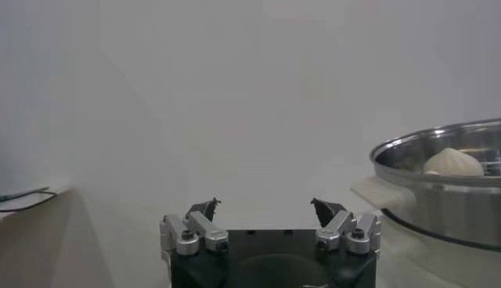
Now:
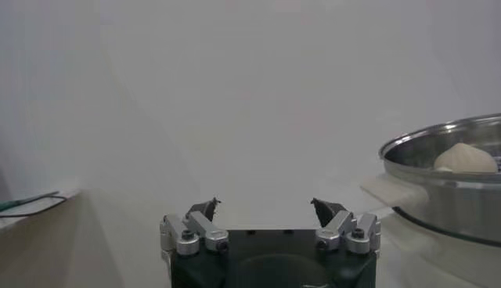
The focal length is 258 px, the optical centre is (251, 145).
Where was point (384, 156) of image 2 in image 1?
[375, 159]
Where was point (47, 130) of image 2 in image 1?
[38, 124]
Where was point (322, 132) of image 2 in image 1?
[315, 134]
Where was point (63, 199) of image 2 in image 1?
[52, 194]
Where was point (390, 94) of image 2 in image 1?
[382, 98]
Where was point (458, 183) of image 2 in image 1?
[445, 186]
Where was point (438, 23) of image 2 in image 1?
[431, 29]
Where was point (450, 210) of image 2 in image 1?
[436, 213]
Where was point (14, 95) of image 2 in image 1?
[4, 88]
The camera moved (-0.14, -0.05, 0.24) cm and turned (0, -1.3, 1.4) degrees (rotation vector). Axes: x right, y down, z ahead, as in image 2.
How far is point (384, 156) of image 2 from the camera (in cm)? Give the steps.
In image 1: (375, 159)
Lens distortion: small
Without the rotation = (375, 159) rotated by (0, 1.3, -1.4) degrees = (383, 156)
Parallax in x = 383 - 384 = -1 px, too small to triangulate
Depth ~ 38.8 cm
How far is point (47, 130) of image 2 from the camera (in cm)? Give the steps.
In image 1: (38, 124)
Lens distortion: small
Without the rotation = (38, 124) rotated by (0, 1.3, -1.4) degrees = (47, 129)
Parallax in y = 129 - 130 = -1 px, too small to triangulate
Depth ~ 64.5 cm
